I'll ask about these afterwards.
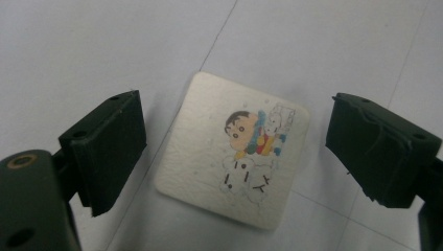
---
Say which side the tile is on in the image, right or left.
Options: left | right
right
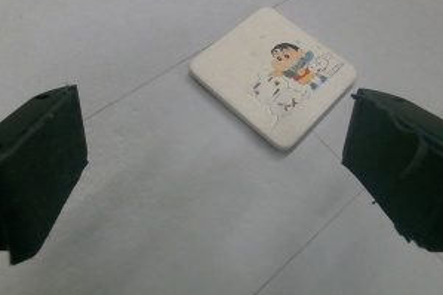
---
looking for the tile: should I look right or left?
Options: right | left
right
